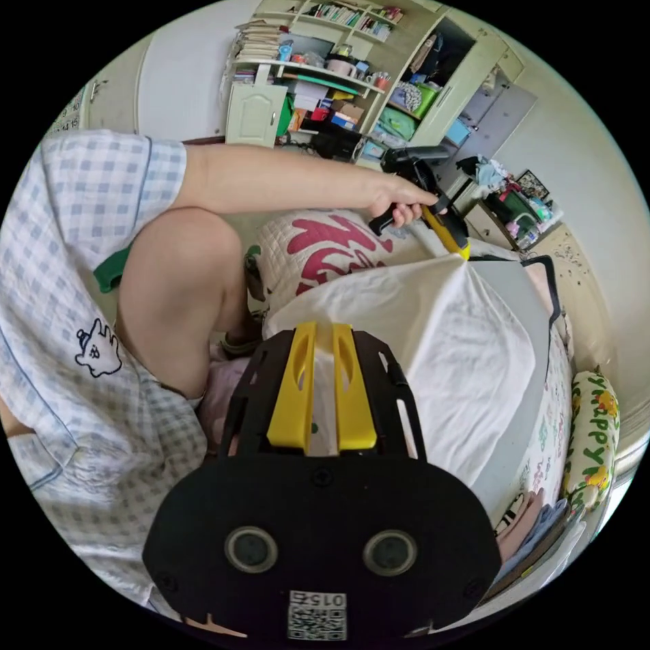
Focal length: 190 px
- depth of point (479,336): 8.0 inches
- closest to lens, point (465,361) or point (379,501): point (379,501)
- measured depth of point (346,279): 8.4 inches
- point (210,236) camera range: 7.3 inches
- nearer of point (455,192) and point (410,311): point (410,311)
- point (465,361) / point (210,236) distance: 13.2 inches
